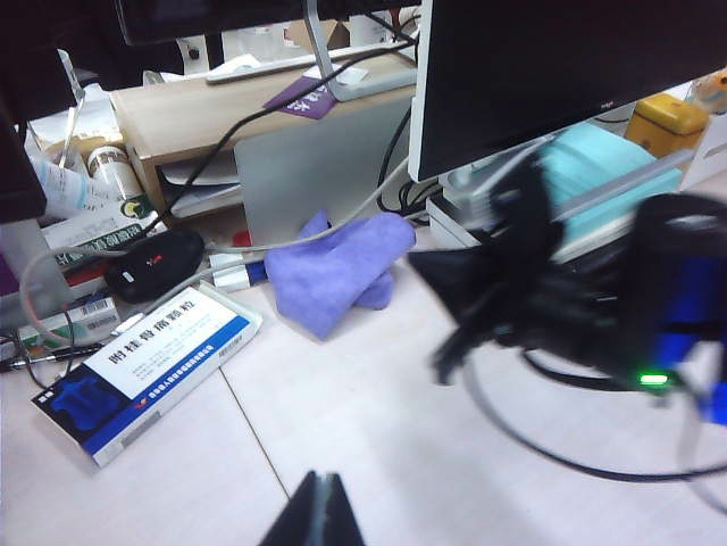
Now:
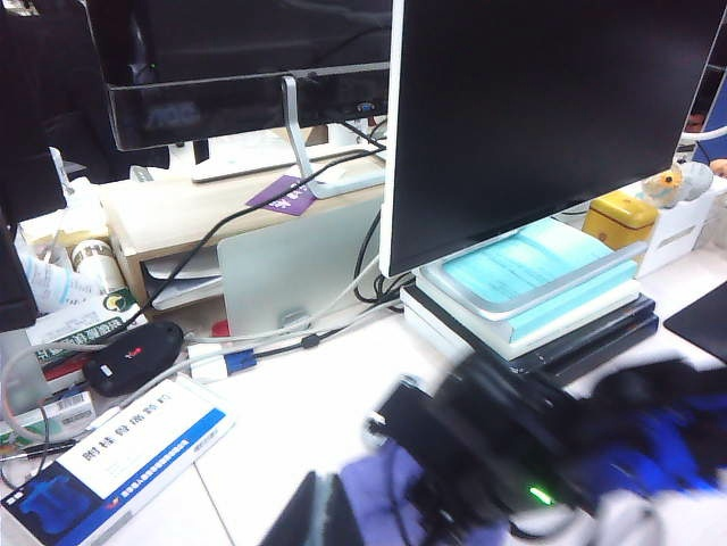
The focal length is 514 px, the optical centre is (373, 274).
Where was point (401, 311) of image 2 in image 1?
[427, 223]
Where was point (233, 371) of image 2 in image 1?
[255, 280]
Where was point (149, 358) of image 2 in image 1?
[170, 266]
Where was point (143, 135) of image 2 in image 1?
[151, 26]
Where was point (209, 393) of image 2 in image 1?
[232, 301]
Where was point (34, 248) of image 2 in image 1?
[49, 154]
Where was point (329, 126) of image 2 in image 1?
[351, 27]
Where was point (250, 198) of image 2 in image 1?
[267, 100]
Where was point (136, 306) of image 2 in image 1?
[155, 213]
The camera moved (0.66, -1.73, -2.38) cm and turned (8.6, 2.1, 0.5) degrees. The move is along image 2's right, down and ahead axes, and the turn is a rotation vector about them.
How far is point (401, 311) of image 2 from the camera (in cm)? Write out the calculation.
Same point in image 1: (427, 223)
Lens distortion: small
With the camera's turn undone = (427, 223) rotated by (-8.6, -2.1, -0.5) degrees = (408, 300)
Parallax in y = 300 - 311 = -11 px
Pixels from centre = 300 - 274 = 26 px
Depth = (focal length * move down - pixels from centre * move ahead) / parallax = (514 * (-1.73) - 26 * (-2.38)) / (-11) = (-889.22 - (-61.88)) / (-11) = -827.34 / (-11) = 75.2 cm
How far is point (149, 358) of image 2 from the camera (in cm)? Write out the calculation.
Same point in image 1: (170, 266)
Lens distortion: small
With the camera's turn undone = (170, 266) rotated by (-8.6, -2.1, -0.5) degrees = (146, 346)
Parallax in y = 346 - 358 = -12 px
Pixels from centre = 346 - 274 = 72 px
Depth = (focal length * move down - pixels from centre * move ahead) / parallax = (514 * (-1.73) - 72 * (-2.38)) / (-12) = (-889.22 - (-171.36)) / (-12) = -717.86 / (-12) = 59.8 cm
